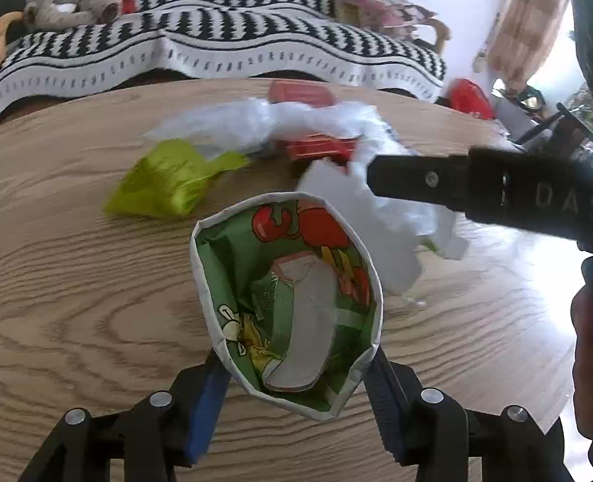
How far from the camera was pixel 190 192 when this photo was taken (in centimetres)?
17.5

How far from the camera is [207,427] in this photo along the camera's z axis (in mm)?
73

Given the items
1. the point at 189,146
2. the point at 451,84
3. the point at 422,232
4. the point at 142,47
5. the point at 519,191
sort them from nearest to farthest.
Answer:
1. the point at 519,191
2. the point at 422,232
3. the point at 189,146
4. the point at 142,47
5. the point at 451,84

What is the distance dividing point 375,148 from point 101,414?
0.210 meters

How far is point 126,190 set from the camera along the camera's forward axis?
0.179 m

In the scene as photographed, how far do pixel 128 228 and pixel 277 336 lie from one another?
142 millimetres

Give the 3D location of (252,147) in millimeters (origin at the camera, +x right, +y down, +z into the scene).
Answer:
(-27, -60, 184)

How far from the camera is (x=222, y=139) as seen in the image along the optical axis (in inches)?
7.02

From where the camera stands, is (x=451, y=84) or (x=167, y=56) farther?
(x=451, y=84)

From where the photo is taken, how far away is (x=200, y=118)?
0.184 meters

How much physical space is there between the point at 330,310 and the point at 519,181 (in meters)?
0.079

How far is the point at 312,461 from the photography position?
0.384ft

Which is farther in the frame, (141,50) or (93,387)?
(141,50)

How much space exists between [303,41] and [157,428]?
98.7cm

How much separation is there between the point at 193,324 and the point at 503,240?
30.9 centimetres

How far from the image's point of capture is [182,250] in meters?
0.186

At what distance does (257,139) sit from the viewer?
0.183 meters

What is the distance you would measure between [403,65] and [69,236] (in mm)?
1129

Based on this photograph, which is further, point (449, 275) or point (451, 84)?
point (451, 84)

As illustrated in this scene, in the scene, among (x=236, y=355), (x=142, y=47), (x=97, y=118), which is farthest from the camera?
(x=142, y=47)

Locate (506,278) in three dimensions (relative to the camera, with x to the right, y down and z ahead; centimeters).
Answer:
(20.0, 3.1, 23.3)

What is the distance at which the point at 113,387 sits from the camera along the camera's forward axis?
12.0 centimetres

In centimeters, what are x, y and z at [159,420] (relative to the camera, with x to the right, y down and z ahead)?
(-3.6, 4.6, 6.2)
